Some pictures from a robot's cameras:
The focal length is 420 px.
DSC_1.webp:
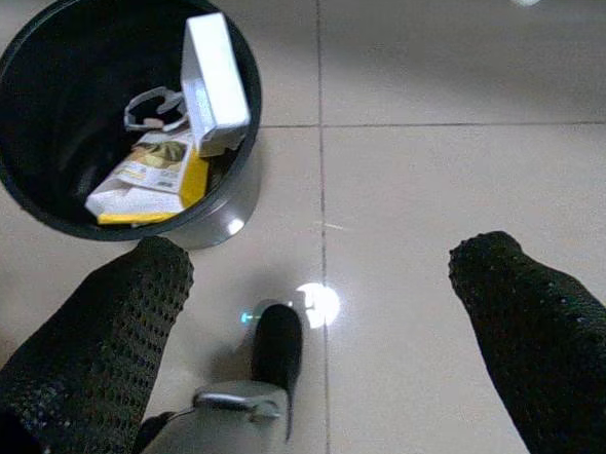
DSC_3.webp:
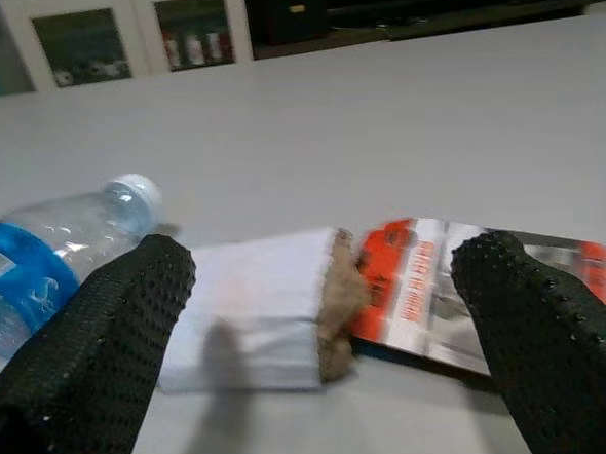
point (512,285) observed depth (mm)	81
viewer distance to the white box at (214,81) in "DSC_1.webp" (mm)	367
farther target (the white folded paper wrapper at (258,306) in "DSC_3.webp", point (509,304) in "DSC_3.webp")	white folded paper wrapper at (258,306) in "DSC_3.webp"
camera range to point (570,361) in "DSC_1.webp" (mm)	64
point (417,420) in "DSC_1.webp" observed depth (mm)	590
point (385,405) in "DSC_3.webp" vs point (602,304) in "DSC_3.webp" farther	point (385,405) in "DSC_3.webp"
